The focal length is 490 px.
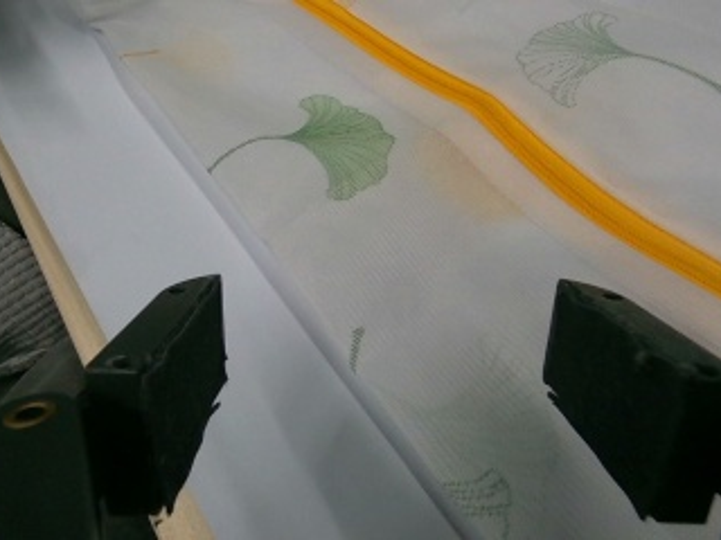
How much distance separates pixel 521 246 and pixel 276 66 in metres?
0.113

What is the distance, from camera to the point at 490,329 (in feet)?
0.404

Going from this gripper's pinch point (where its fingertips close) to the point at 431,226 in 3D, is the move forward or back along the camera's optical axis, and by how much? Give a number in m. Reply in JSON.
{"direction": "forward", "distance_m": 0.027}

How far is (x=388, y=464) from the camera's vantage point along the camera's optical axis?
110mm

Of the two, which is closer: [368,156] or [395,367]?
[395,367]

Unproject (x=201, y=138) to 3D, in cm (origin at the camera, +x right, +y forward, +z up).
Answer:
(-5.5, 16.7, 4.6)

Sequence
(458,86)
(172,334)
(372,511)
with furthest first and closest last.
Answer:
(458,86) → (372,511) → (172,334)

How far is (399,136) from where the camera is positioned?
15.8 cm

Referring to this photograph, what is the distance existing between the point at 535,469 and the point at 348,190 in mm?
90

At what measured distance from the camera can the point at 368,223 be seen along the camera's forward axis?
14.2 centimetres

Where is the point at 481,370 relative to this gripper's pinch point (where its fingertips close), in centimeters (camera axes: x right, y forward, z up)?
(2.5, 0.6, -1.5)

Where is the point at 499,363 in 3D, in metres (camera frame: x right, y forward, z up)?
(0.033, 0.119, -0.022)

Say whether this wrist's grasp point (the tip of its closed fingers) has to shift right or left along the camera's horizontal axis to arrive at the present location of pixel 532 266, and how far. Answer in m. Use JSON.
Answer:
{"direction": "right", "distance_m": 0.042}

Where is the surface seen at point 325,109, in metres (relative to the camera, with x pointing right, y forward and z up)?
(-0.012, 0.167, 0.055)

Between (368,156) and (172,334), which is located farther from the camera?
(368,156)

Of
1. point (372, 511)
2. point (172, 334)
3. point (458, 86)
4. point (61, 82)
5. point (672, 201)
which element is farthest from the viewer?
point (61, 82)

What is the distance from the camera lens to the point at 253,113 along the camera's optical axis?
171mm

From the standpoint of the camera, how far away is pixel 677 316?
0.116 metres

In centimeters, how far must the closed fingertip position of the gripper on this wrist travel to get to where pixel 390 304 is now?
1.7

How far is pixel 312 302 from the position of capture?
0.132 metres

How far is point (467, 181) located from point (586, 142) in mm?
38

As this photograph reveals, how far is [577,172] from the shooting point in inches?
5.65

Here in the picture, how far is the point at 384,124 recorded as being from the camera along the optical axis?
16.1cm

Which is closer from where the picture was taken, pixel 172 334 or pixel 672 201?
pixel 172 334

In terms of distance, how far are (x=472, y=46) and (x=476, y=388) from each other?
124 mm

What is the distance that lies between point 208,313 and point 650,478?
0.071 metres

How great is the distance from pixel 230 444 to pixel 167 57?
6.15 inches
